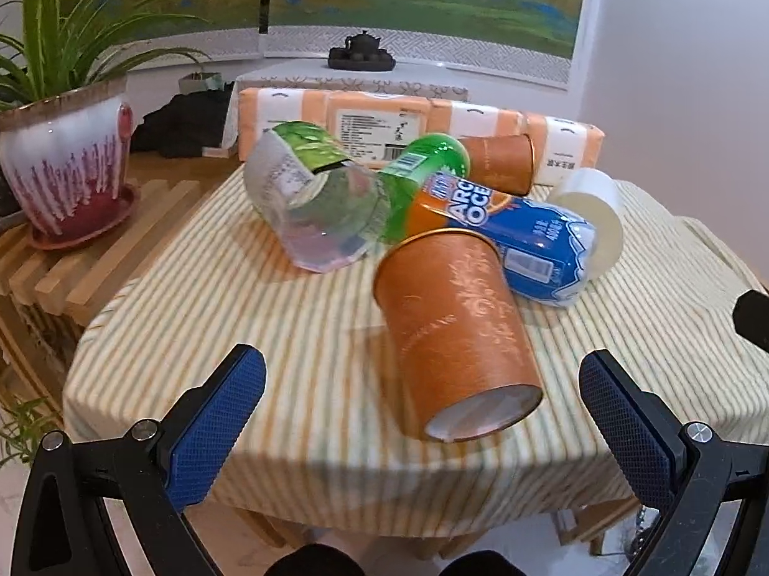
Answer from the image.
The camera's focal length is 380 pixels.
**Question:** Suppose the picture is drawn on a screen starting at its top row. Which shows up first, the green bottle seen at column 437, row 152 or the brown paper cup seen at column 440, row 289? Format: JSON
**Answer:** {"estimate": "the green bottle"}

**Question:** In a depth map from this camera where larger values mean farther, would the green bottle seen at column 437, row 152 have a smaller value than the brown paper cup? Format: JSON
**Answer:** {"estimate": "no"}

